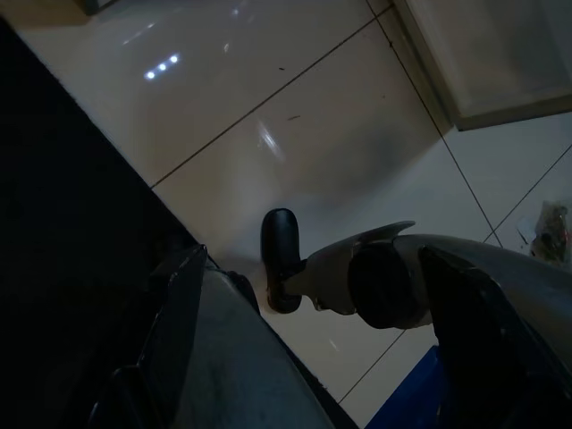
<question>How much distance separates the camera from the spot at (185, 298) in cm?</question>
<answer>9.1</answer>
<question>How much distance separates the camera from the spot at (161, 247) in cm?</question>
<answer>60.7</answer>
<question>How much distance separates the camera from the spot at (414, 34) in cm?</question>
<answer>68.6</answer>
